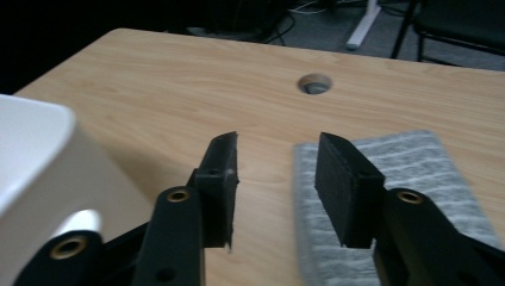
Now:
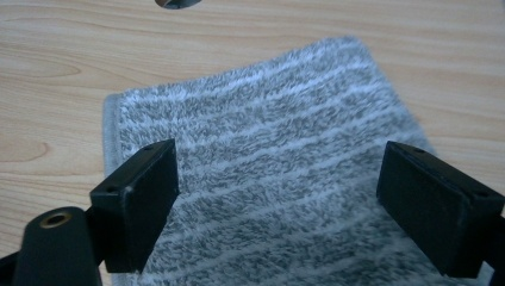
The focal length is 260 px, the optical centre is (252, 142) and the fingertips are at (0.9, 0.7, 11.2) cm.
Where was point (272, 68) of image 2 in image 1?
[381, 142]
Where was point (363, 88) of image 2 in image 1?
[435, 159]
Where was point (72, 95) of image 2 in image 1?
[253, 138]
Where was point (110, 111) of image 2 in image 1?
[297, 151]
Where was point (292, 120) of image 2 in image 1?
[392, 171]
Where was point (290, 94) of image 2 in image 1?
[391, 157]
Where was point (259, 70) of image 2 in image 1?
[374, 142]
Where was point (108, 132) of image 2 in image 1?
[298, 162]
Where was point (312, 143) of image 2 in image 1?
[402, 184]
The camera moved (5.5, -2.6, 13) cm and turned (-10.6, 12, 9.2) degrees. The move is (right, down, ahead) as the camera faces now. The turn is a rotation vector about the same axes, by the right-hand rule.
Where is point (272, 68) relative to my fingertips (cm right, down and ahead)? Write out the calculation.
Match in image 1: (381, 142)
Lens distortion: small
Corrected for the turn = (381, 142) rotated by (10.6, -12, -9.2) degrees = (316, 80)
Parallax in x = 316 - 272 = 44 px
Pixels from centre = 316 - 252 = 64 px
Depth = (focal length × move right - pixels from centre × move ahead) / parallax = (260 × 5.5 - 64 × 13) / 44 = (1430 - 832) / 44 = 598 / 44 = 13.6 cm
Right of the camera = (x - centre x) × depth / focal length = (272 - 252) × 13.6 / 260 = 1.0 cm
Down from the camera = (y - centre y) × depth / focal length = (68 - 142) × 13.6 / 260 = -3.9 cm
Offset = (right, down, depth) - fingertips = (1.0, -3.9, 13.6) - (0.9, 0.7, 11.2) = (0.1, -4.6, 2.4) cm
Between the fingers? no
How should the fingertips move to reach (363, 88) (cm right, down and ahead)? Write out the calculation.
Match in image 1: (435, 159)
Lens distortion: small
Corrected for the turn = (435, 159) rotated by (10.6, -12, -9.2) degrees = (362, 89)
Parallax in x = 362 - 363 = -1 px, too small to triangulate
Depth ≈ 12.0 cm
Right of the camera = (x - centre x) × depth / focal length = (363 - 252) × 12.0 / 260 = 5.1 cm
Down from the camera = (y - centre y) × depth / focal length = (88 - 142) × 12.0 / 260 = -2.5 cm
Offset = (right, down, depth) - fingertips = (5.1, -2.5, 12.0) - (0.9, 0.7, 11.2) = (4.2, -3.2, 0.8) cm
Between the fingers? no
